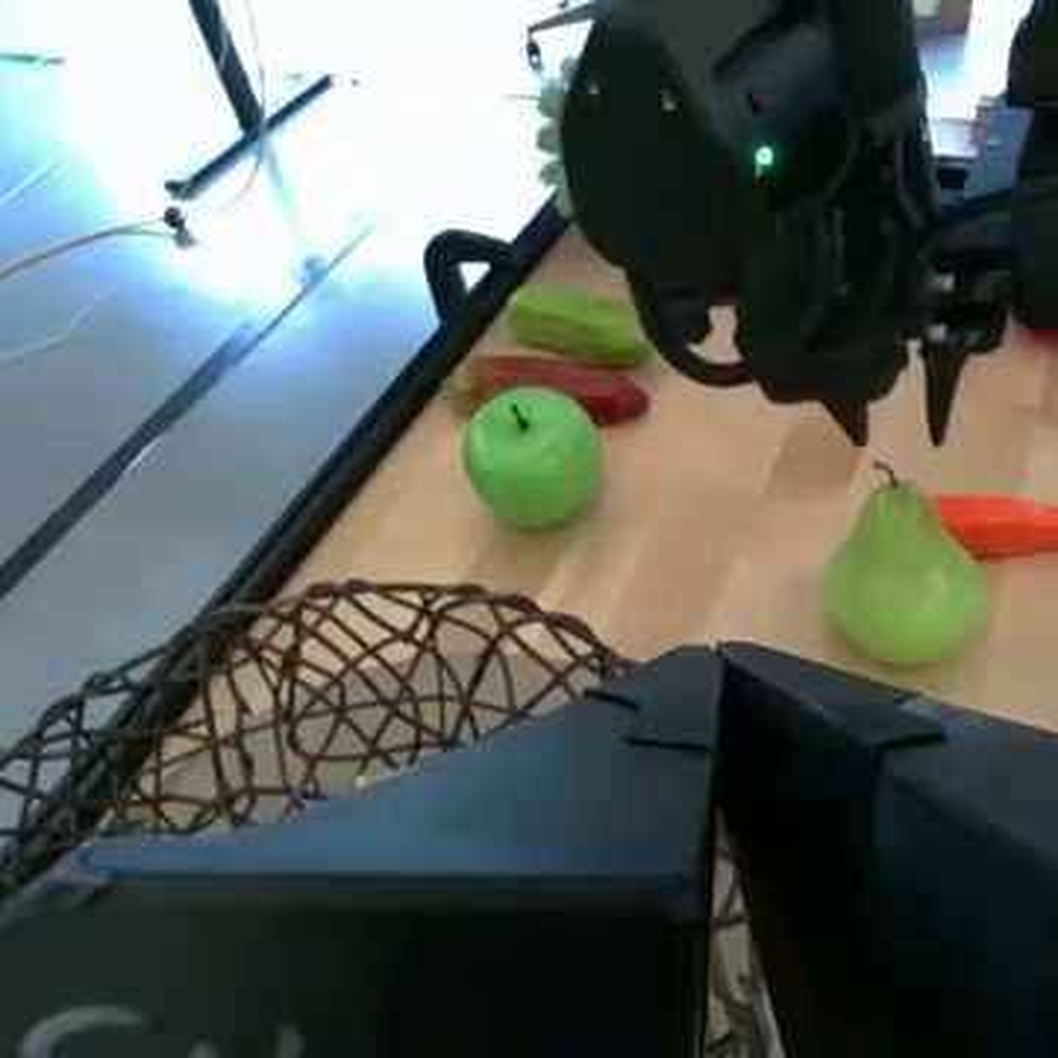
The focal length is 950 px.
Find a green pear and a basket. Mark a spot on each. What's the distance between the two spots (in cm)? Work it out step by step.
Green pear: pixel (900, 577), depth ≈ 47.0 cm
Basket: pixel (260, 733), depth ≈ 47.0 cm
Offset in the image plane ≈ 32.6 cm
Depth offset = 47.0 - 47.0 = 0.0 cm
Total distance = √(offset in the image plane² + depth offset²) = √(32.6² + 0.0²) = 32.6 cm
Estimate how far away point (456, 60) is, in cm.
340.1
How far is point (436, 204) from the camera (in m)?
2.833
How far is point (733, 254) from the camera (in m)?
0.279
